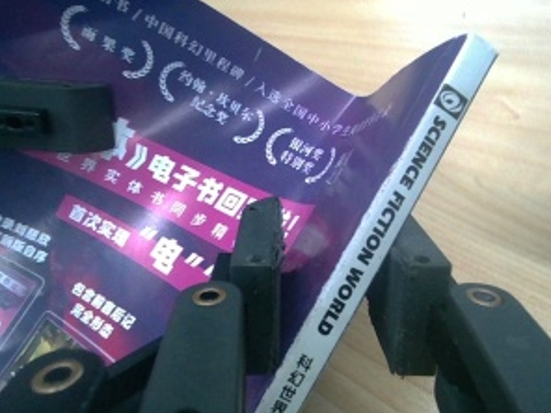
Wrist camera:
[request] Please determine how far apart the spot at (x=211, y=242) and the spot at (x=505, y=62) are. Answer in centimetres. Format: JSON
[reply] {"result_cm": 21.4}
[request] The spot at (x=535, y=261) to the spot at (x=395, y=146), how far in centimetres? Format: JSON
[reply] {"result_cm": 12.3}
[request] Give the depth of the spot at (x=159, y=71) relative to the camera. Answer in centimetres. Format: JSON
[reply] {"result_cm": 14.6}
